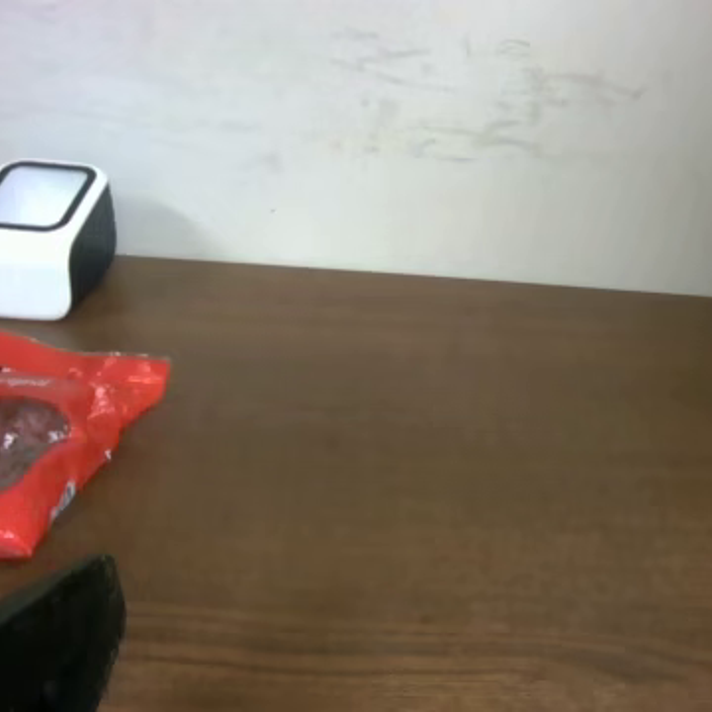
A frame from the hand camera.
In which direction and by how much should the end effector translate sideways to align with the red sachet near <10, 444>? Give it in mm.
208 millimetres to the left

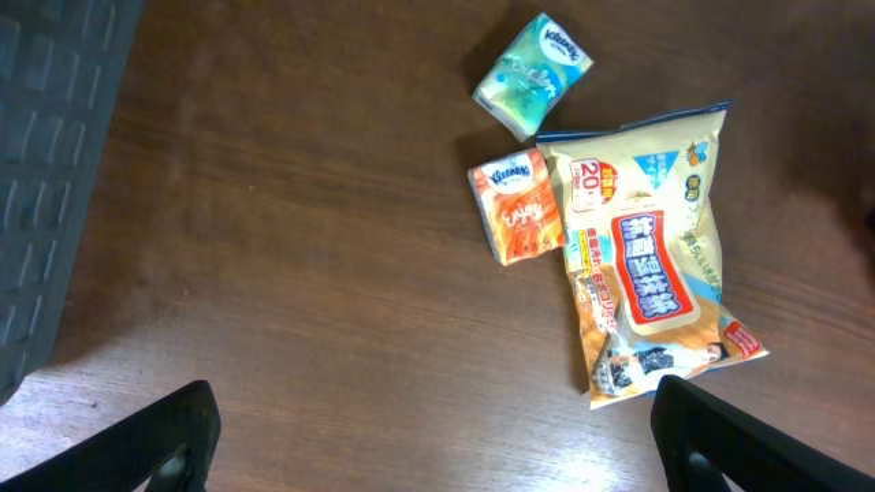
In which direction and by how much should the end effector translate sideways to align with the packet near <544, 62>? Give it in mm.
75 millimetres to the right

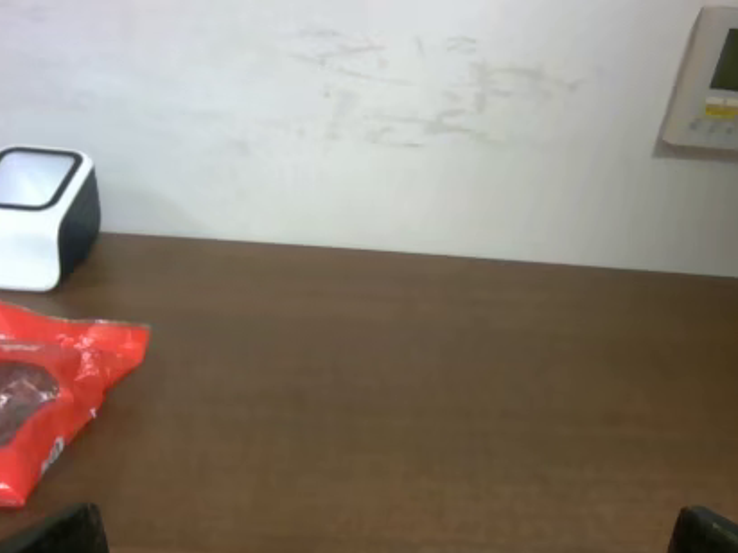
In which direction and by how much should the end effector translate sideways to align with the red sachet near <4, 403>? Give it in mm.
208 millimetres to the left

